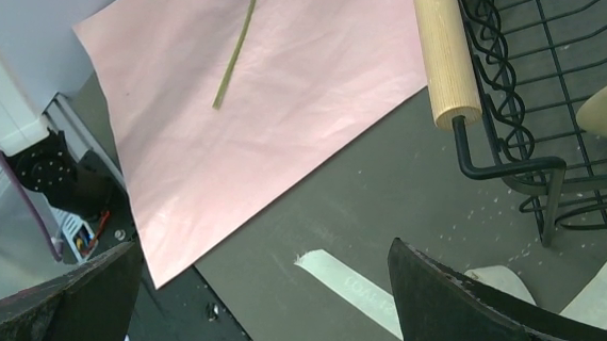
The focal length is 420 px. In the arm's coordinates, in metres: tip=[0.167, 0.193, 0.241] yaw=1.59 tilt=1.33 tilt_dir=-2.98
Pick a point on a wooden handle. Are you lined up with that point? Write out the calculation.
Wooden handle: at (454, 97)
Where the gripper would land if it went straight down: (412, 322)
Error right in the image: about 0.070 m
Error up in the image: about 0.058 m
Image right, in the arm's axes = (cos(yaw), sin(yaw)) = (cos(1.59), sin(1.59)) = (-0.019, 1.000)
Image up, in the arm's axes = (-sin(yaw), cos(yaw)) = (-1.000, -0.019)
Move = error right * image right + error up * image up = 0.070 * (-0.019, 1.000) + 0.058 * (-1.000, -0.019) = (-0.059, 0.069) m
Target = tip + move = (0.167, 0.193) + (-0.059, 0.069) = (0.108, 0.262) m
Distance to move = sqrt((-0.059)^2 + 0.069^2) = 0.091 m
Lined up (within 0.02 m)? 0.091 >= 0.02, so no
